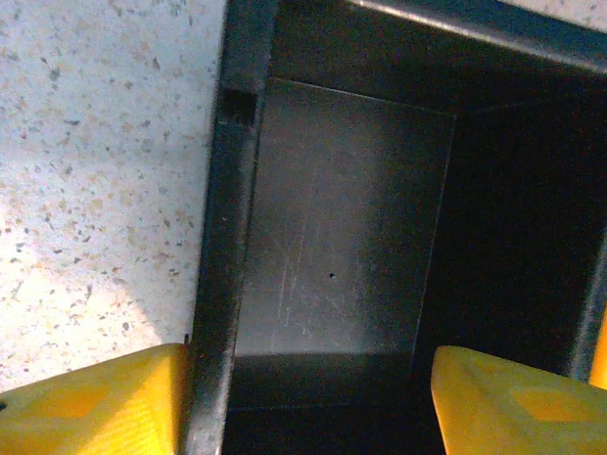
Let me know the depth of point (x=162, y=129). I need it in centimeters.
14.4 centimetres
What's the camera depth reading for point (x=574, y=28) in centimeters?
8.9 centimetres
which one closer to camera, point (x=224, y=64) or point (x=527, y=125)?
point (x=224, y=64)
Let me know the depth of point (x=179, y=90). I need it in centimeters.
14.3 centimetres
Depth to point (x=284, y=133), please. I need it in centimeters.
15.3 centimetres
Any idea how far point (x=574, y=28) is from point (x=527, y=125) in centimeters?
5.1 centimetres
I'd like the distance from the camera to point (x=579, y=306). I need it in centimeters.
11.3 centimetres
